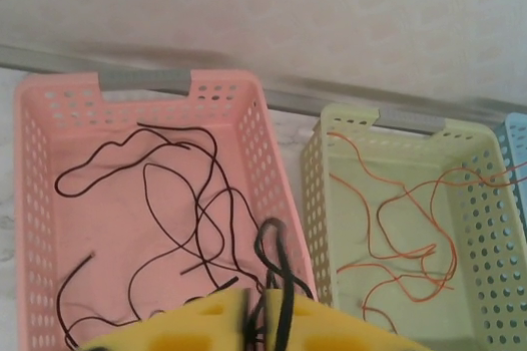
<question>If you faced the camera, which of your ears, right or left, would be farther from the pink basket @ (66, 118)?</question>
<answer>left</answer>
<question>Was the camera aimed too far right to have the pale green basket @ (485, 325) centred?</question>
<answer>no</answer>
